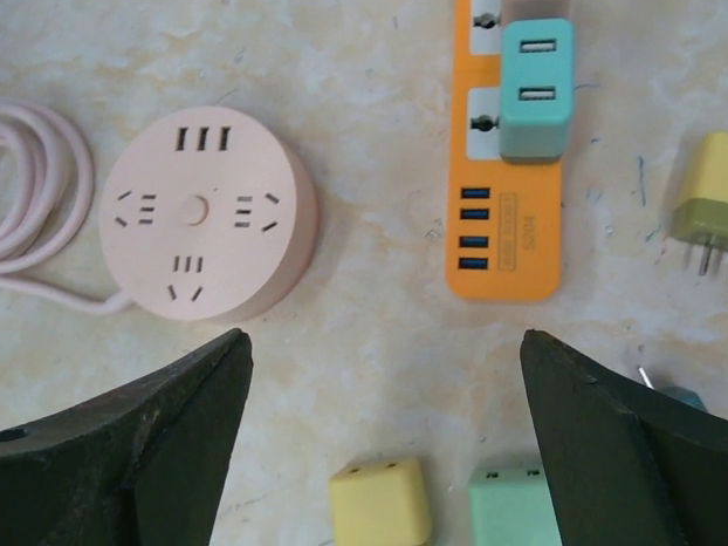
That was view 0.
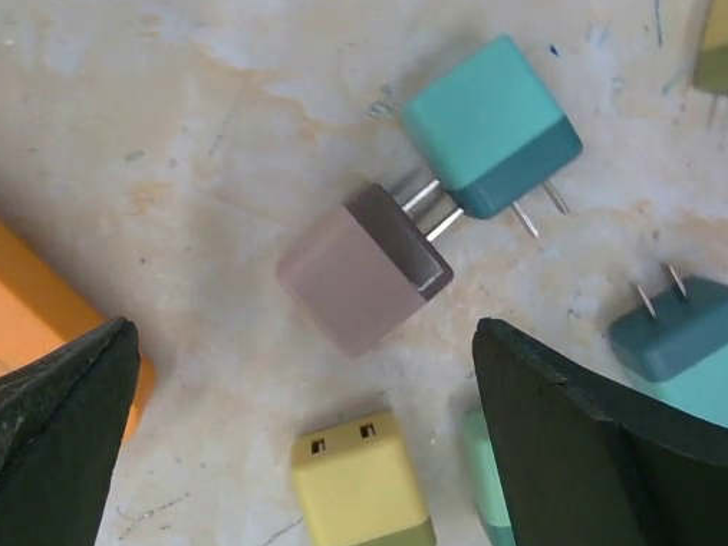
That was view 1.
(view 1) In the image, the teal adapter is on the right.
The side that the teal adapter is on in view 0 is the right.
